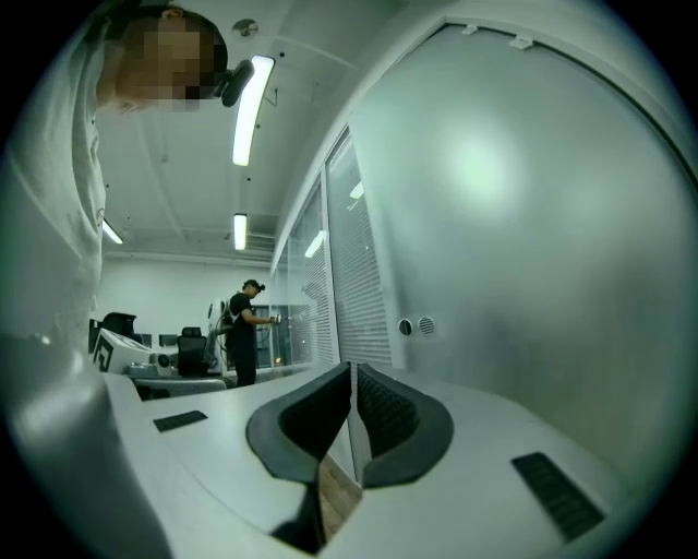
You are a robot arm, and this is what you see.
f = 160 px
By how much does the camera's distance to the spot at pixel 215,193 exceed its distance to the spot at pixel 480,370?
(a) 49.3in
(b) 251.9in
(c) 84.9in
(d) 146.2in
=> (c)
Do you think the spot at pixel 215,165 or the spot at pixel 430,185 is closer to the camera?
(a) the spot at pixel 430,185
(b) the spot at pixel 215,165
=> (a)
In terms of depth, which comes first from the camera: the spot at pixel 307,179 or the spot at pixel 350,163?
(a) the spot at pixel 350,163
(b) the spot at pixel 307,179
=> (a)
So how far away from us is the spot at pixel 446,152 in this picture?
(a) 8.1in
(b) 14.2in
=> (b)
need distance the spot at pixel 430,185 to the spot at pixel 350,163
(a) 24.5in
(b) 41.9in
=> (a)
